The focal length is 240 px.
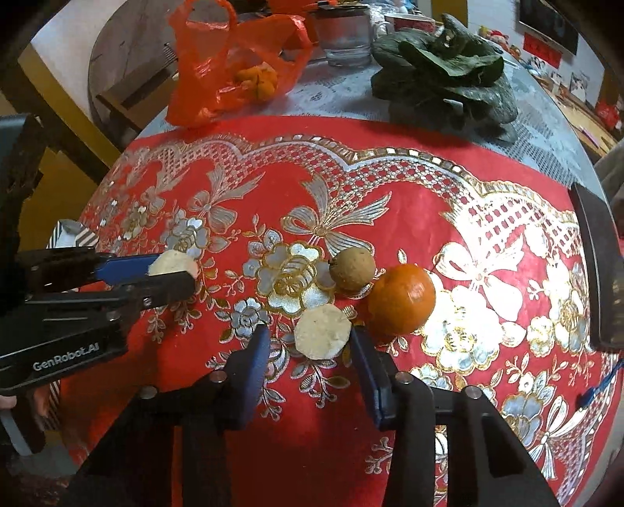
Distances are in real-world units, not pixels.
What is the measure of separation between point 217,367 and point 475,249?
0.605 feet

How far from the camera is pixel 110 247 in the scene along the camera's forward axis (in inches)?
8.71

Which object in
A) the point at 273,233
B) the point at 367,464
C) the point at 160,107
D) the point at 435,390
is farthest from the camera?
the point at 160,107

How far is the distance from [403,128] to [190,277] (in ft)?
0.72

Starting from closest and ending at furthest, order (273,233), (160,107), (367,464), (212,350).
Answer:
1. (367,464)
2. (212,350)
3. (273,233)
4. (160,107)

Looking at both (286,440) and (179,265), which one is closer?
(286,440)

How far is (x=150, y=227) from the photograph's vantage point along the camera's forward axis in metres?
0.21

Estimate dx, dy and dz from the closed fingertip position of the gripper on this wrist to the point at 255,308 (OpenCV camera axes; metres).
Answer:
(-0.034, -0.012, 0.018)

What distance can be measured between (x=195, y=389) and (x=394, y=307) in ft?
0.29

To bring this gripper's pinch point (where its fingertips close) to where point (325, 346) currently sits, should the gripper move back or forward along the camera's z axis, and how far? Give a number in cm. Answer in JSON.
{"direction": "back", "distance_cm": 1.8}

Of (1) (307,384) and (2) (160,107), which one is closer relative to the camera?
(1) (307,384)

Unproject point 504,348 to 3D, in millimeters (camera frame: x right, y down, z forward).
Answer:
(117, 47, 101)

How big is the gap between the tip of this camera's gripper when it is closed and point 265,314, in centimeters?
3.3

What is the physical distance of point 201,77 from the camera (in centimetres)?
16.2

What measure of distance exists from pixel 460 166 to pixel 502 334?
132 mm

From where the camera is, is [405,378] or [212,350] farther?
[212,350]

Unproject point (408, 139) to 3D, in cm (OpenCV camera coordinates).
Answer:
(8.9, -11.5, 17.6)

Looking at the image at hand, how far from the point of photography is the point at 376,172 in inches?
6.62

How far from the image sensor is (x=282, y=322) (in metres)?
0.14

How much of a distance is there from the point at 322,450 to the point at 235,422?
76mm

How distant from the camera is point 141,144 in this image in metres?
0.33

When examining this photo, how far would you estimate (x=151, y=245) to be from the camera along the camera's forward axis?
7.76 inches

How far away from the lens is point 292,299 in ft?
0.47

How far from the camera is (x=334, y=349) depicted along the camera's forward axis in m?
0.11

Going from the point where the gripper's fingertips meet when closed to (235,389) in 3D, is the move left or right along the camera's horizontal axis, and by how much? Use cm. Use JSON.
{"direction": "left", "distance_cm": 2.6}

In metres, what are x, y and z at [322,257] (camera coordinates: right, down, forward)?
(0.009, -0.007, 0.151)

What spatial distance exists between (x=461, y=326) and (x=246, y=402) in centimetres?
11.8
